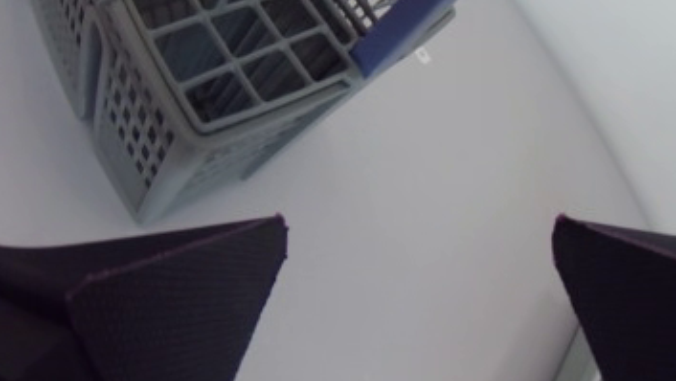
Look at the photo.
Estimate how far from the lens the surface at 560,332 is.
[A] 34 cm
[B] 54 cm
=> A
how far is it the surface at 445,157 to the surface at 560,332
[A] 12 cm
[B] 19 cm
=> B
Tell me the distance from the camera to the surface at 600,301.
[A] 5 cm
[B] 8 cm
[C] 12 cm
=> B
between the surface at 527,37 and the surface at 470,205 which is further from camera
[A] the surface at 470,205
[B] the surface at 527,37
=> B
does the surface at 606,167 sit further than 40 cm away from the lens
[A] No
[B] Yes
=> B
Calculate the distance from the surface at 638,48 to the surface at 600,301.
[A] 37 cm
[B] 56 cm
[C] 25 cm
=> B
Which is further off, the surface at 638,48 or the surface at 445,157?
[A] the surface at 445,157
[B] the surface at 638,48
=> B
